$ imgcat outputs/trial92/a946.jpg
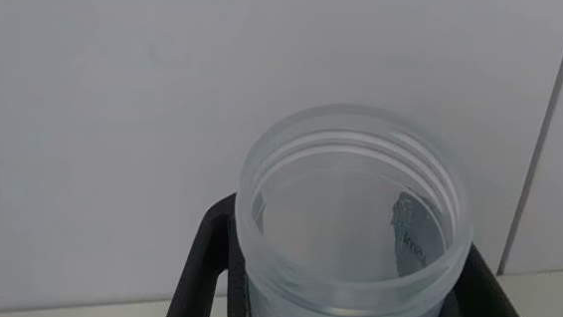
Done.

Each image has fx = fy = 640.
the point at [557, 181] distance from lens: 314 mm.
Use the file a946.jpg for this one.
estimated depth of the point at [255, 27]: 250 mm.
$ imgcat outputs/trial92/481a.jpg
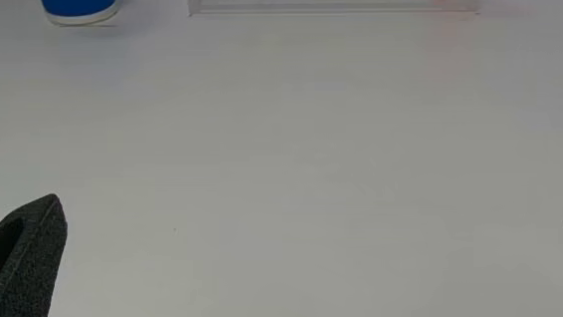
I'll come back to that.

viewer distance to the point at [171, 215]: 333 mm.
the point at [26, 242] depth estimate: 104 mm.
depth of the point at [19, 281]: 98 mm.
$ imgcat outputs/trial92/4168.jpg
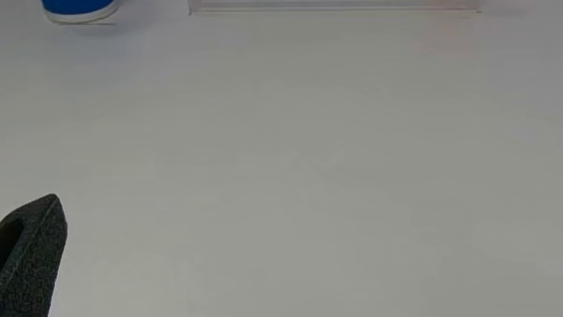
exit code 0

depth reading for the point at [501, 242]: 311 mm.
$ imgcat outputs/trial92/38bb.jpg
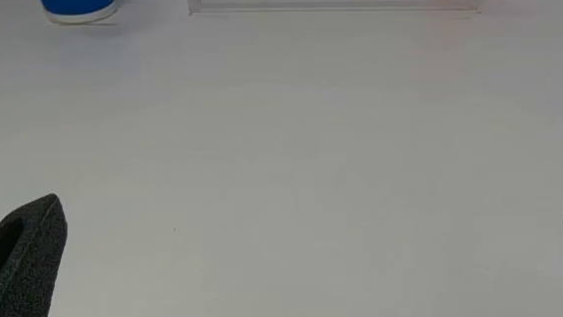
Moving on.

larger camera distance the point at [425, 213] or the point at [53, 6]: The point at [53, 6].
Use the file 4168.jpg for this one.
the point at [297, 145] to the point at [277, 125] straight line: 26 mm.
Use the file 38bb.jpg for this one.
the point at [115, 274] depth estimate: 297 mm.
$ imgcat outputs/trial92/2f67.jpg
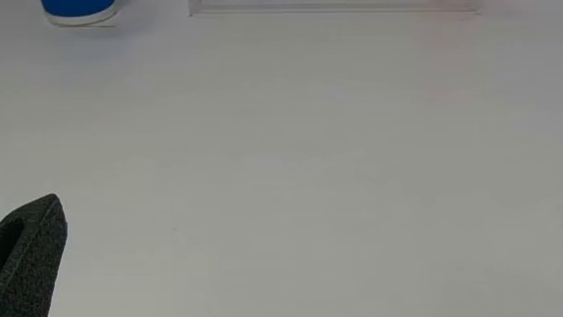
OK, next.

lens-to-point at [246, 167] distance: 368 mm.
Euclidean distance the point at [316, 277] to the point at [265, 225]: 45 mm.
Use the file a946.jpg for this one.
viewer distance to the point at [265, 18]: 248 mm.
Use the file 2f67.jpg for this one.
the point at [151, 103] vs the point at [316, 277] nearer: The point at [316, 277].
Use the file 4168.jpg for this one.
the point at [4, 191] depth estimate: 351 mm.
